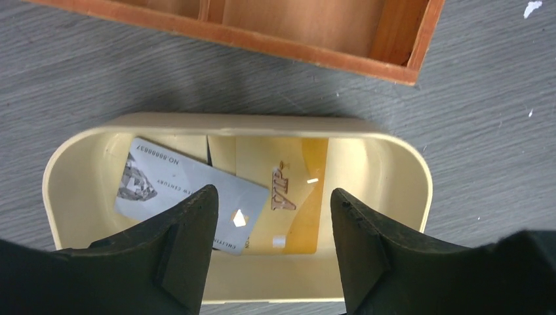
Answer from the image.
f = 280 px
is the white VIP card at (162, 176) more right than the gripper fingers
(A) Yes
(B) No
B
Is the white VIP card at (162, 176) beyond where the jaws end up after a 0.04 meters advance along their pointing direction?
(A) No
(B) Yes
A
